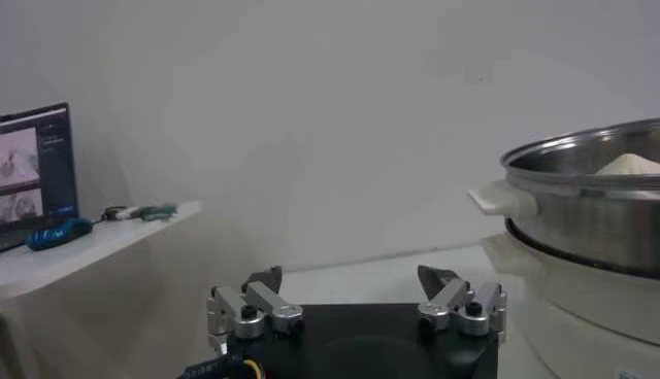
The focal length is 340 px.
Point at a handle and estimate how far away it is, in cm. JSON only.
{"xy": [502, 200], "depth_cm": 31.2}
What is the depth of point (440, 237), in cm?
70.9
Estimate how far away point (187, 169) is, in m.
0.755
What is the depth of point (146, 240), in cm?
80.5
